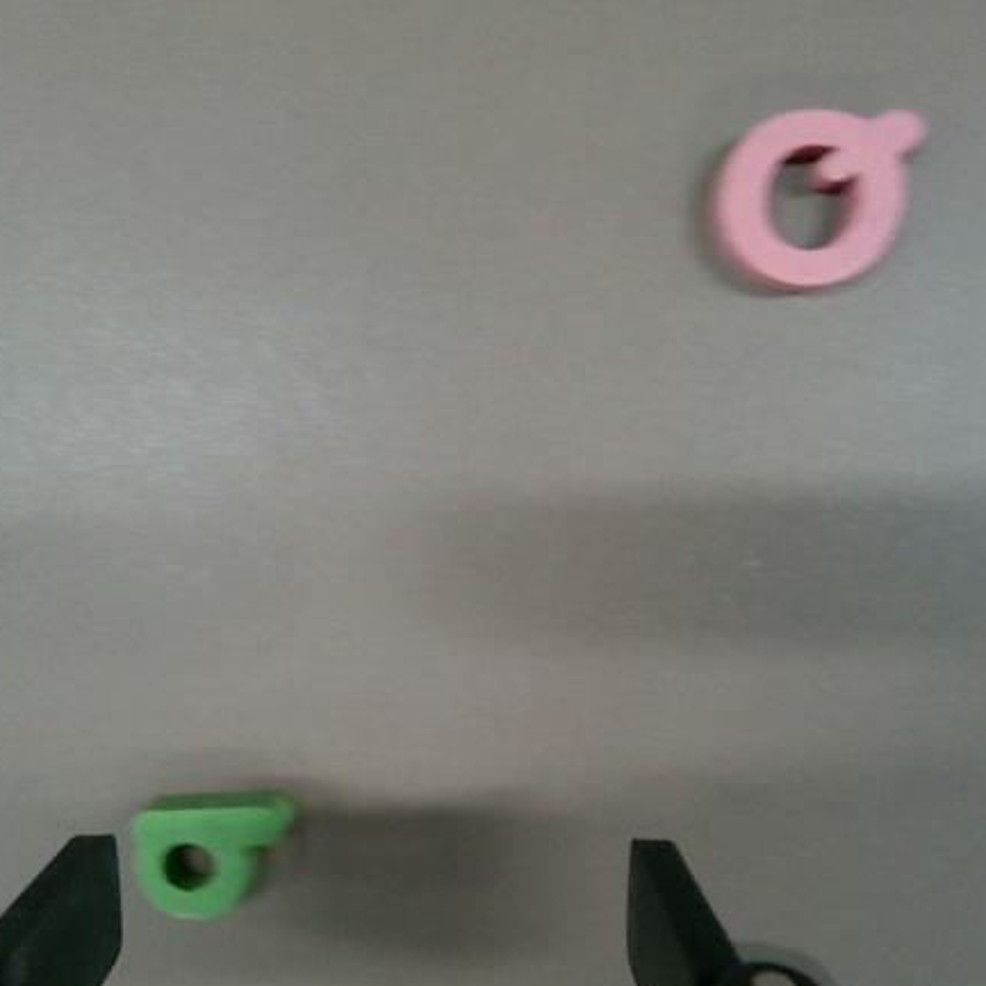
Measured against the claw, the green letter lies left.
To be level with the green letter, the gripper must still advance 2 centimeters.
